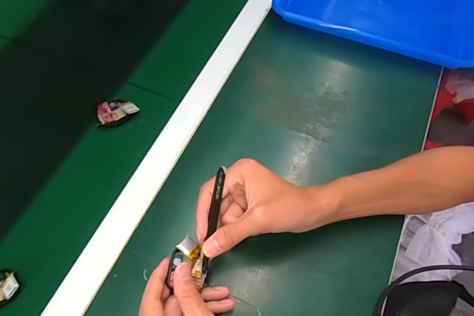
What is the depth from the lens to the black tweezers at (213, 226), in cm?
32.3
